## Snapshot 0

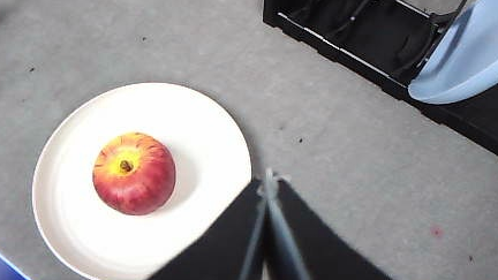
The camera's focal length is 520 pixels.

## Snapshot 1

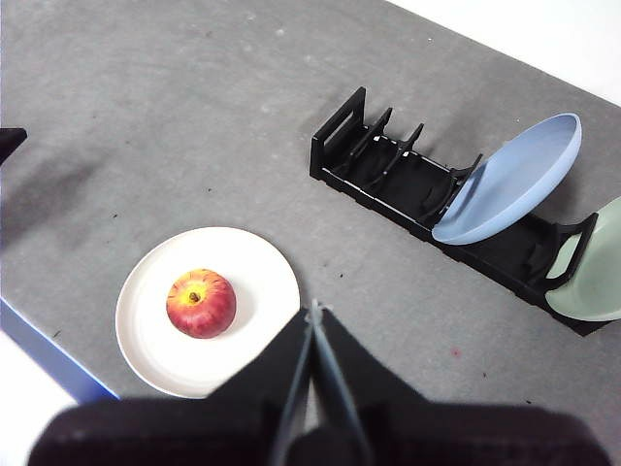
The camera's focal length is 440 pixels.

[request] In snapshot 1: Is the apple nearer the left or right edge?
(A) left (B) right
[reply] A
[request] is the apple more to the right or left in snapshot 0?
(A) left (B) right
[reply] A
